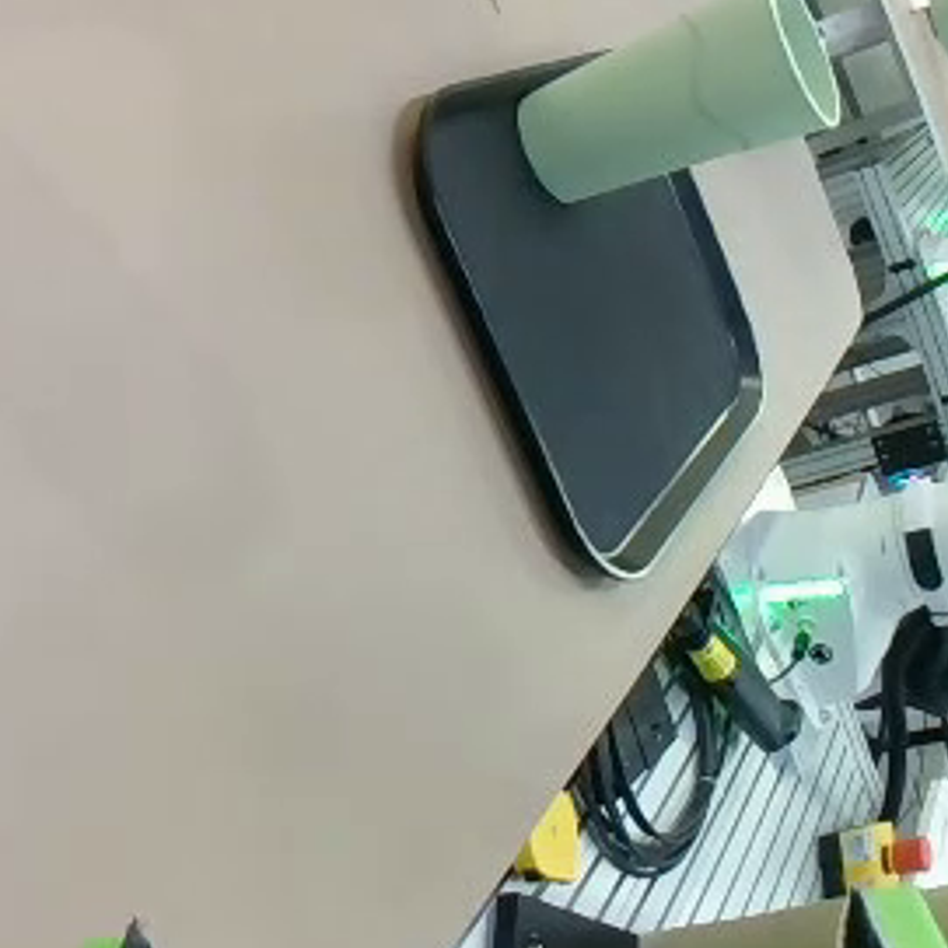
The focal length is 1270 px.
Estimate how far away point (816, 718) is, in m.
1.200
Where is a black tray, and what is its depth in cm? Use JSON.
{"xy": [606, 313], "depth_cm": 70.8}
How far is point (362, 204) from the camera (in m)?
0.531
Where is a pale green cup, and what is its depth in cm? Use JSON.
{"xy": [732, 78], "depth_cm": 58.3}
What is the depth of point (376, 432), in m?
0.504
